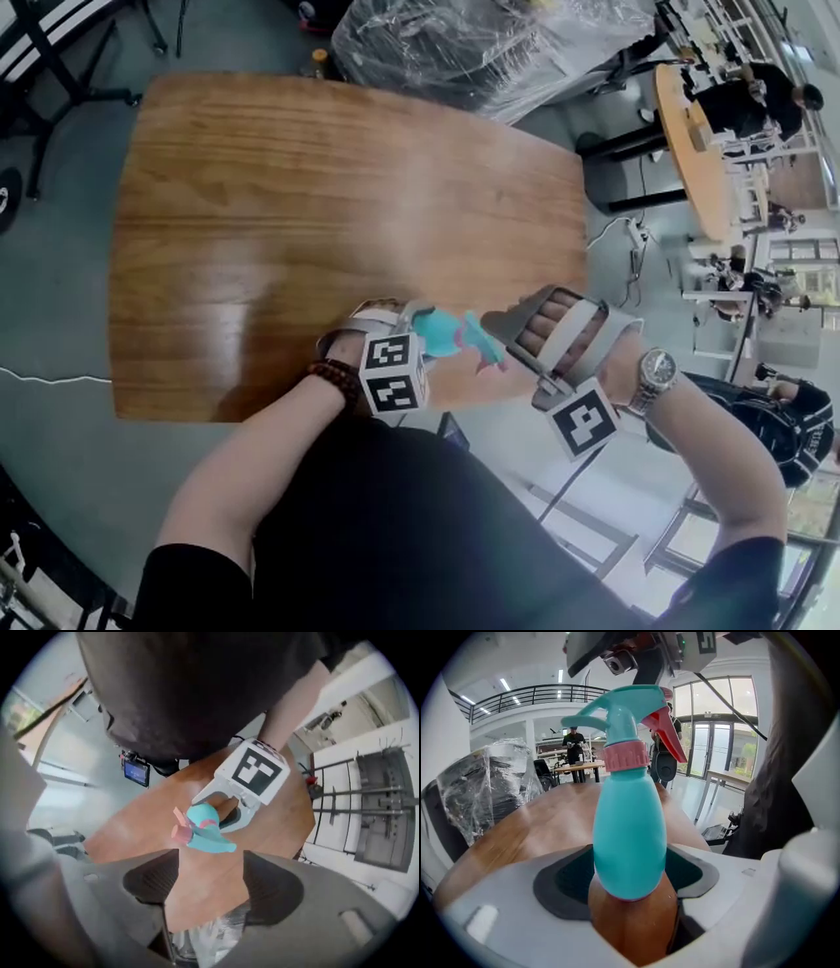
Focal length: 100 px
**Question:** What is the distance between the camera and the teal spray bottle at (629, 829)?
A. 5 in B. 3 in
**Answer:** B. 3 in

**Question:** How far does the camera sit from the spot at (550, 794)?
A. 15 in B. 31 in
**Answer:** A. 15 in

**Question:** the spot at (617, 765) vs the spot at (682, 776), which is further away
A. the spot at (682, 776) B. the spot at (617, 765)
**Answer:** A. the spot at (682, 776)

**Question:** Along the viewing direction, how far away is the spot at (696, 757)?
A. 62 in B. 296 in C. 136 in D. 645 in
**Answer:** C. 136 in

**Question:** Please determine how far apart the teal spray bottle at (629, 829) and the spot at (706, 762) are.
A. 52 in B. 28 in C. 96 in D. 178 in
**Answer:** D. 178 in

**Question:** i need the depth for the spot at (685, 848)
A. 6 in B. 3 in
**Answer:** B. 3 in

**Question:** From this vantage point, how far off is the spot at (706, 762)?
A. 125 in B. 71 in
**Answer:** A. 125 in

**Question:** For this image, determine the depth of the spot at (615, 811).
A. 8 in B. 3 in C. 5 in D. 2 in
**Answer:** B. 3 in

